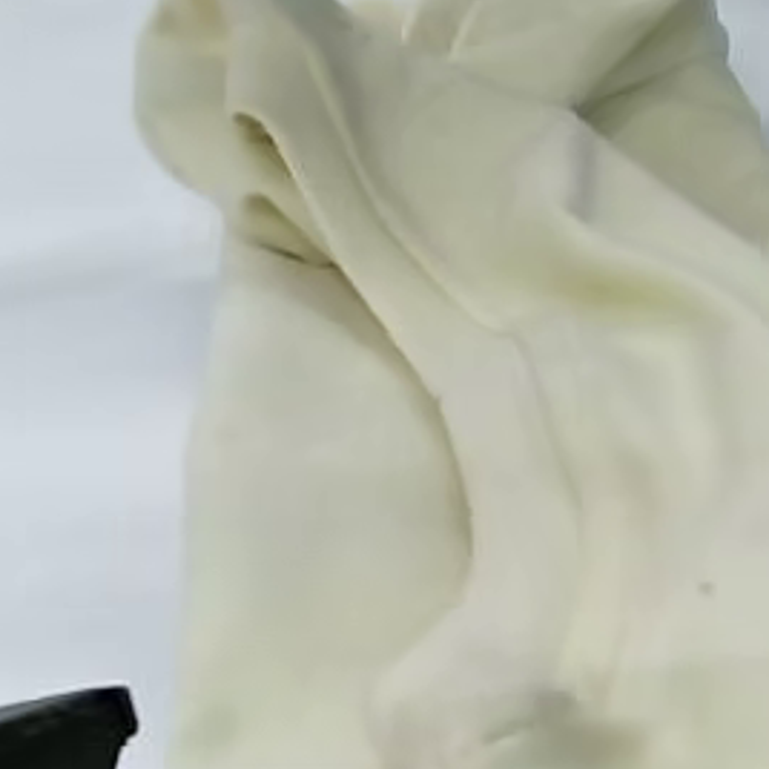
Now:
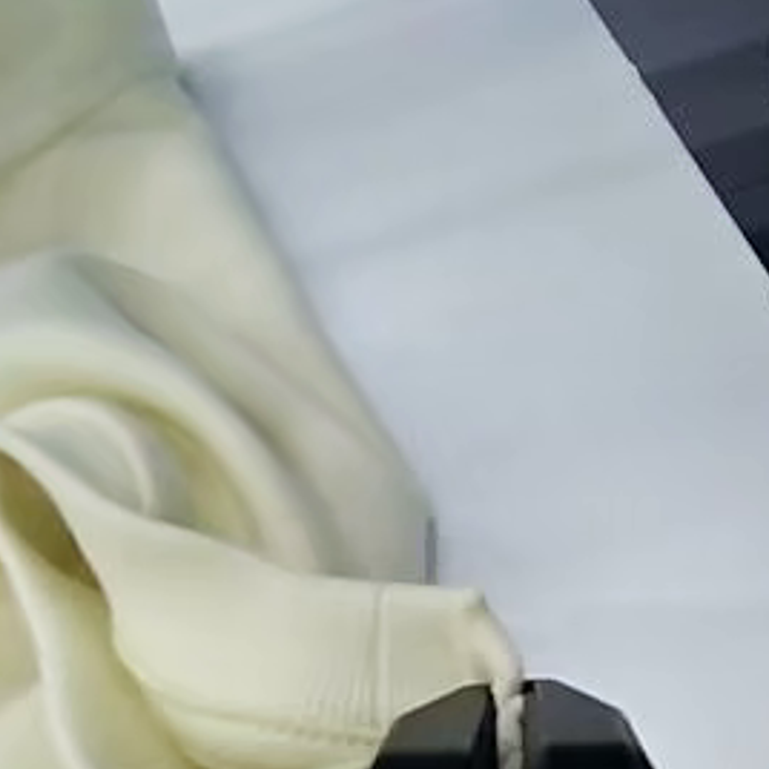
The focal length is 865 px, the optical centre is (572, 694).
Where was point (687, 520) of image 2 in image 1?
out of view
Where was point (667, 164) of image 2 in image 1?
out of view
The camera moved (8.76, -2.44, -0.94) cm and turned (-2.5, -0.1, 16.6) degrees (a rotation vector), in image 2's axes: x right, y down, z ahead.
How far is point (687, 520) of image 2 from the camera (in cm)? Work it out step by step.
Same point in image 1: out of view, so can't triangulate
Depth ≈ 15.4 cm
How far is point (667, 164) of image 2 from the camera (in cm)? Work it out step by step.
Same point in image 1: out of view, so can't triangulate
Depth ≈ 20.9 cm
